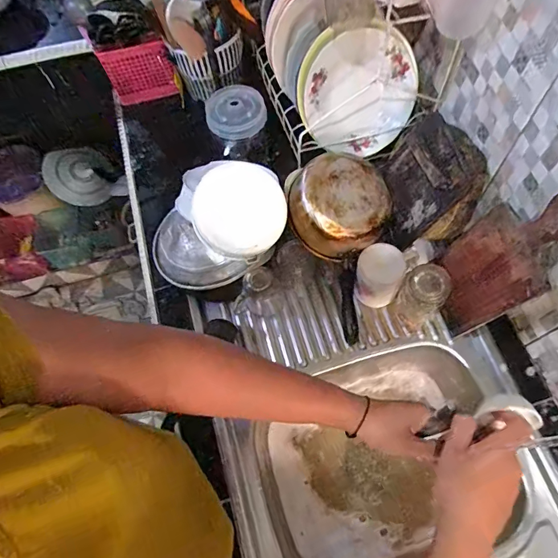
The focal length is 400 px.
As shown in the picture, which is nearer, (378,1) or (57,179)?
(378,1)

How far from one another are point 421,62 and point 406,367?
0.59m

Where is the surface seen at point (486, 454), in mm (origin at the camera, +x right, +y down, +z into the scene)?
(211, 178, 388)

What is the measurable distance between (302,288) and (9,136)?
1093 mm

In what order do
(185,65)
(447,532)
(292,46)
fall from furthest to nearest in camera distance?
(185,65) > (292,46) > (447,532)

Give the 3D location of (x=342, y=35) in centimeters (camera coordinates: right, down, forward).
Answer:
(10.7, -40.3, 68.2)

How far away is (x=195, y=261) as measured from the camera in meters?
0.73

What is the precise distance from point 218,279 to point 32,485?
518mm

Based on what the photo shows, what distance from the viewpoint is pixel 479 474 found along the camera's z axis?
37.4 centimetres

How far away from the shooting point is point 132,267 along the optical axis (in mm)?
1783

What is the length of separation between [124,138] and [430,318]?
2.534 ft

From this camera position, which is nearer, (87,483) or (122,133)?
(87,483)

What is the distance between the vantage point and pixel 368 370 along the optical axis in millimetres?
793

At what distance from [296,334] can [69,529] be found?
1.754 ft

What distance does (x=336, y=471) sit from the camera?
0.74 metres

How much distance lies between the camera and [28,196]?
1.63m

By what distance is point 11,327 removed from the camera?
0.807 feet

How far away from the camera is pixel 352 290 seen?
71.0cm

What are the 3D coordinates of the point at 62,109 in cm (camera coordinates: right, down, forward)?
(-61.7, -48.6, 121.3)

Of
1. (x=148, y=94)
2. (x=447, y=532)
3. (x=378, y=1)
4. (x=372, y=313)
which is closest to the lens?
(x=447, y=532)

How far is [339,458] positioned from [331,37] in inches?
29.45

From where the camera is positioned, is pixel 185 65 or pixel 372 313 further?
pixel 185 65

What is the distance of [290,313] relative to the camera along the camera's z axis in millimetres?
742
